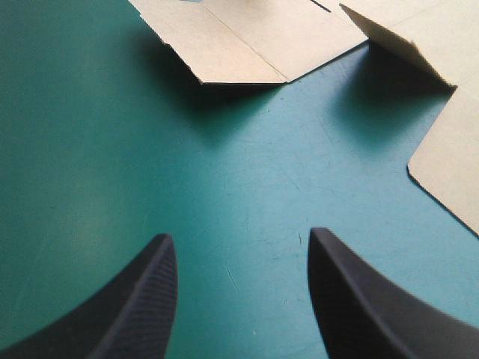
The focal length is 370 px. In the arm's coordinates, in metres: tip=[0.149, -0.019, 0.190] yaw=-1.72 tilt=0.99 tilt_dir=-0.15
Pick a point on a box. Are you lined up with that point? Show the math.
Box: pixel (247, 37)
Spot straight below the gripper: (242, 339)
Gap right in the image ≈ 0.015 m
Gap up in the image ≈ 0.299 m
Image right, in the arm's axes = (cos(yaw), sin(yaw)) = (cos(-1.72), sin(-1.72)) = (-0.149, -0.989)
Image up, in the arm's axes = (-sin(yaw), cos(yaw)) = (0.989, -0.149)
Move = gap right · image right + gap up · image up = 0.015 · (-0.149, -0.989) + 0.299 · (0.989, -0.149) = (0.293, -0.059) m
Target = tip + move = (0.149, -0.019) + (0.293, -0.059) = (0.442, -0.078) m
Distance to move = √(0.293² + (-0.059)²) = 0.299 m
Lined up (within 0.02 m)? 0.299 ≥ 0.02, so no
